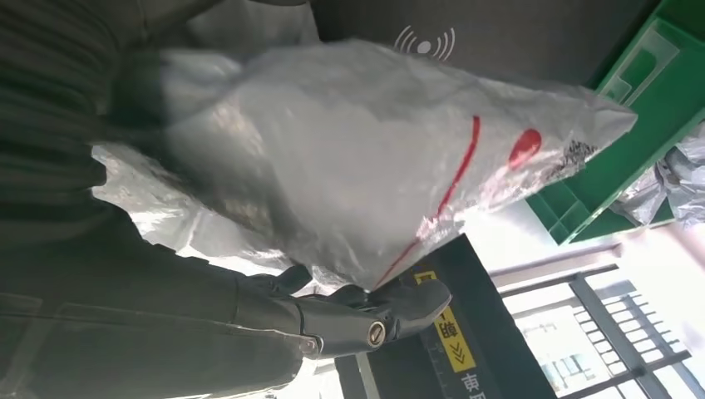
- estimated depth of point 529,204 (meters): 0.623
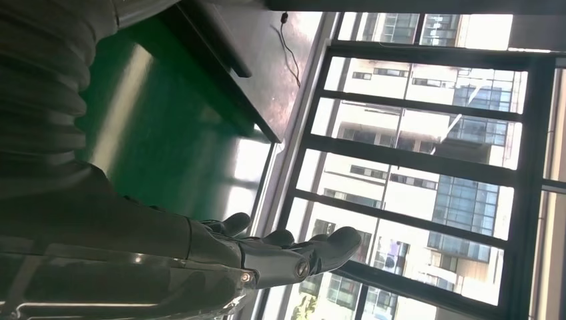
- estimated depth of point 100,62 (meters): 0.353
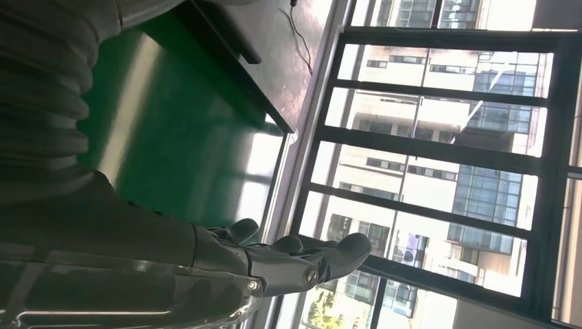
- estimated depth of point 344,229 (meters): 2.527
